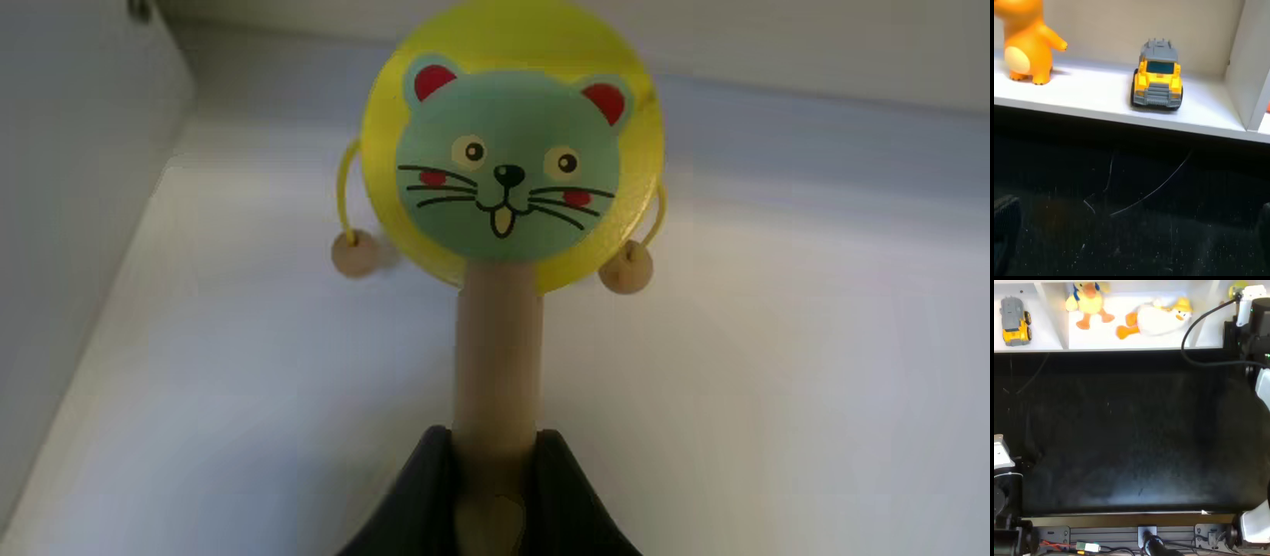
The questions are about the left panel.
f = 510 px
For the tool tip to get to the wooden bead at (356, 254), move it 1.6 inches to the left, 0.5 inches up and 2.2 inches forward.
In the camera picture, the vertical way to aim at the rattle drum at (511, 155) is up.
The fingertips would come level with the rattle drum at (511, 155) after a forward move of 0.9 inches.
